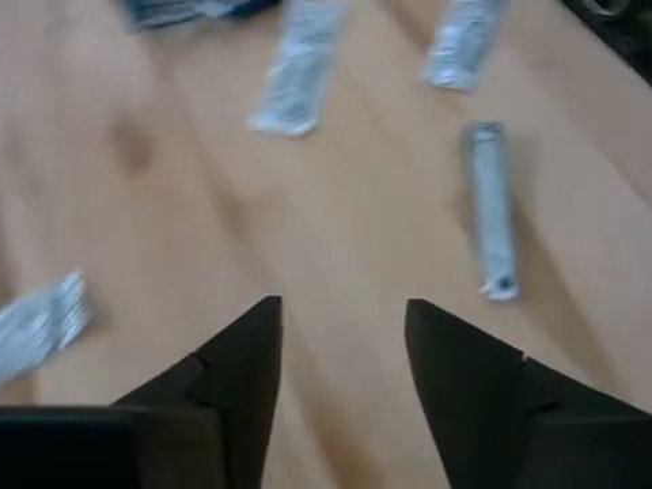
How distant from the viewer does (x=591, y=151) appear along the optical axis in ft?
0.707

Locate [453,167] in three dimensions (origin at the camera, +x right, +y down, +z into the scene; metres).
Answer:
(0.059, -0.036, 0.209)

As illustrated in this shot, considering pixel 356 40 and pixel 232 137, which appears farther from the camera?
pixel 356 40

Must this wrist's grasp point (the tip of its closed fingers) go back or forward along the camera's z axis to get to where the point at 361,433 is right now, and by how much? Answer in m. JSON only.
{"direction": "forward", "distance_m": 0.048}

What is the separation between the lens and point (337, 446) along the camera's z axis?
15.6 centimetres

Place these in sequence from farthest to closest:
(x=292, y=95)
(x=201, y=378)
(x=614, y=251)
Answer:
(x=292, y=95) > (x=614, y=251) > (x=201, y=378)

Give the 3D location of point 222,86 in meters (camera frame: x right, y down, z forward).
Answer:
(-0.054, -0.082, 0.226)

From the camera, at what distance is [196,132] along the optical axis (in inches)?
8.38

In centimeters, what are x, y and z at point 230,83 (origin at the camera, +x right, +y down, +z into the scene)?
(-5.0, -8.4, 22.7)

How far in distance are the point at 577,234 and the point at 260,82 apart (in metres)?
0.168

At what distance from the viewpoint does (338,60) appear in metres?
0.236

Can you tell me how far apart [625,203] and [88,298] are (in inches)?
9.37

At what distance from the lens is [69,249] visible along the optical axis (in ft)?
0.604

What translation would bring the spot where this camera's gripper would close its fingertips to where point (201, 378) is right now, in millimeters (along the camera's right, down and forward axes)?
(-24, 0, -44)

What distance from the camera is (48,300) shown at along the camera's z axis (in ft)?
0.569

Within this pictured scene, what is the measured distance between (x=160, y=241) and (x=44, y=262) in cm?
5.0

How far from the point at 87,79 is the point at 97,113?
25 millimetres

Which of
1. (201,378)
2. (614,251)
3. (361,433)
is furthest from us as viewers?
(614,251)

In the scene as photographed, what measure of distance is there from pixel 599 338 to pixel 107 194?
0.711ft

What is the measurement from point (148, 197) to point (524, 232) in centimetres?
16.8

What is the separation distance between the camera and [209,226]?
0.191 meters

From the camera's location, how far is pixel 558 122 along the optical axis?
22.3 centimetres

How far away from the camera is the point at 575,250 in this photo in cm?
19.3

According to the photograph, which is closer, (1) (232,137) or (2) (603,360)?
(2) (603,360)

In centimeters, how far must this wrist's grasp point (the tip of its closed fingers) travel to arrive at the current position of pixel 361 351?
6.5

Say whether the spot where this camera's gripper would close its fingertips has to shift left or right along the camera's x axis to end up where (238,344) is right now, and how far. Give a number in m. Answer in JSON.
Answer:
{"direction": "left", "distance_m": 0.021}

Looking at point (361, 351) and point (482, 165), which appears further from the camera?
point (482, 165)
